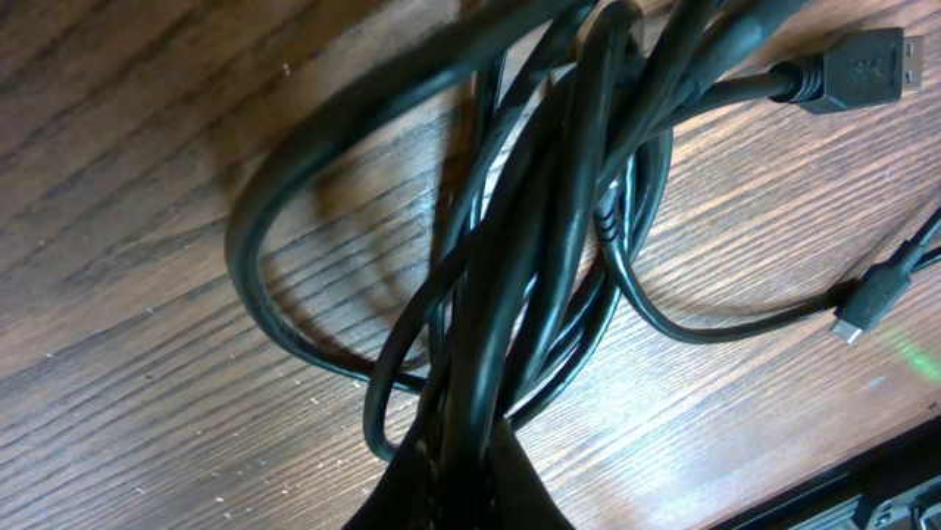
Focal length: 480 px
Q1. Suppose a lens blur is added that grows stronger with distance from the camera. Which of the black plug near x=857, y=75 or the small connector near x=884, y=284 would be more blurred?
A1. the small connector

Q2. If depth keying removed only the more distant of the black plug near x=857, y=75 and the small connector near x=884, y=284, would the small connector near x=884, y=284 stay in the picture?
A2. no

